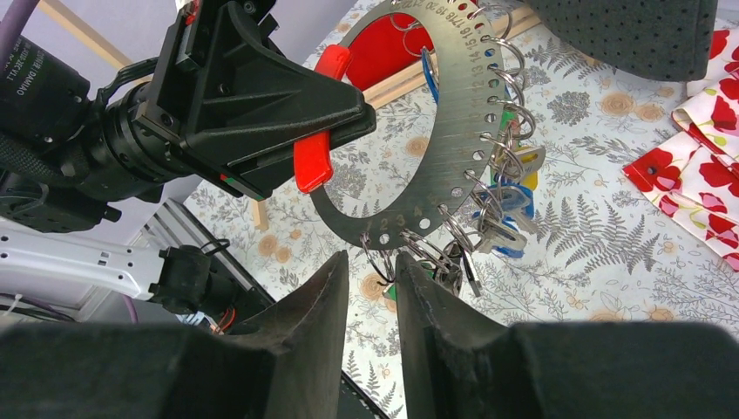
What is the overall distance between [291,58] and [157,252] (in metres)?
0.537

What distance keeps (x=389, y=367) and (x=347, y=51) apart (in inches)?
16.18

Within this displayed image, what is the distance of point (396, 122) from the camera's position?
0.657 meters

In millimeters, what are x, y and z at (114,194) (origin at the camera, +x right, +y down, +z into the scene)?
(-171, -13, 247)

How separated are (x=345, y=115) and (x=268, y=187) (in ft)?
0.240

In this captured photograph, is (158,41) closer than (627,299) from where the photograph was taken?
No

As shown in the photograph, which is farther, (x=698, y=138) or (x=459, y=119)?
(x=698, y=138)

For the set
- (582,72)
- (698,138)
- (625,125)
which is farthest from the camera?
(582,72)

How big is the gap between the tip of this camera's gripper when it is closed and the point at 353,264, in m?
0.426

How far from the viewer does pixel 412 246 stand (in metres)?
0.137

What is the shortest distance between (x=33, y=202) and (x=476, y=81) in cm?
28.3

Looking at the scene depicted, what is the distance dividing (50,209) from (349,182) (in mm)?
434

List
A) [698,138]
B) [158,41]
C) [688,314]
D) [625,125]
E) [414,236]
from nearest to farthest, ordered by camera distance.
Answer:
[414,236] < [688,314] < [698,138] < [625,125] < [158,41]

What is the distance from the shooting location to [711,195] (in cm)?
42.3

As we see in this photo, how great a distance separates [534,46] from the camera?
616 millimetres

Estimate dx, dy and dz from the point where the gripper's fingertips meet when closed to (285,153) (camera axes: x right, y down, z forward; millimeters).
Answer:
(-42, -48, 37)

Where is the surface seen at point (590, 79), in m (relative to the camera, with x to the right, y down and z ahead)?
(0.322, -0.198, 0.554)

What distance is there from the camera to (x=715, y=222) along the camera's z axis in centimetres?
41.4

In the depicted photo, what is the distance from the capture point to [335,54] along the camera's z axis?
18.7 cm

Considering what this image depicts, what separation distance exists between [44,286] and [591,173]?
3.095ft

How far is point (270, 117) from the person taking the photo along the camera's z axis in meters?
0.179

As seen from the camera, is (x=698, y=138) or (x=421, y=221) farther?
(x=698, y=138)

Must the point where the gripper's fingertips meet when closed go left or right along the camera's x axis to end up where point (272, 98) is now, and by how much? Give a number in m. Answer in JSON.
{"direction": "left", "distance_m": 0.047}

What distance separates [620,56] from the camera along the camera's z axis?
463mm

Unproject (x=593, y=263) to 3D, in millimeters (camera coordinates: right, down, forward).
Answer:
(266, 59, 450)

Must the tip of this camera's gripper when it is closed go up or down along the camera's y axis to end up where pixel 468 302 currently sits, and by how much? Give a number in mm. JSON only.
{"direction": "down", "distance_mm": 96}

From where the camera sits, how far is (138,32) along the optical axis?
0.622m
